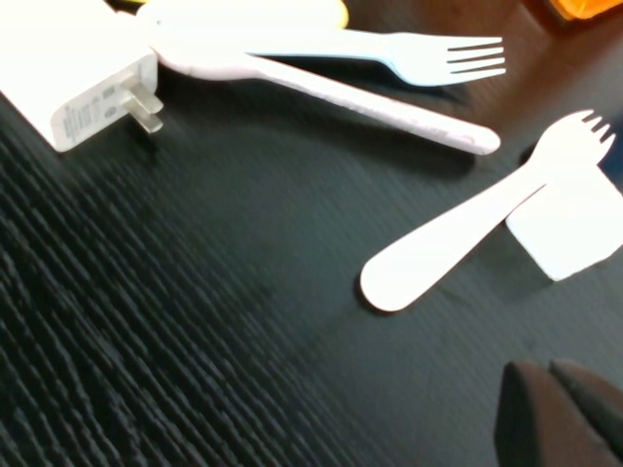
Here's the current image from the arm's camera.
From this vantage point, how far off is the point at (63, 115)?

roughly 20.0 cm

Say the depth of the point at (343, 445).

roughly 19.8 cm

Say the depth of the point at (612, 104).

roughly 30.0 cm

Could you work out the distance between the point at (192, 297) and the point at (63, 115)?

roughly 7.5 cm

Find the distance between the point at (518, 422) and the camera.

roughly 10.4 cm

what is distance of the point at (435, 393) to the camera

roughly 21.4 cm

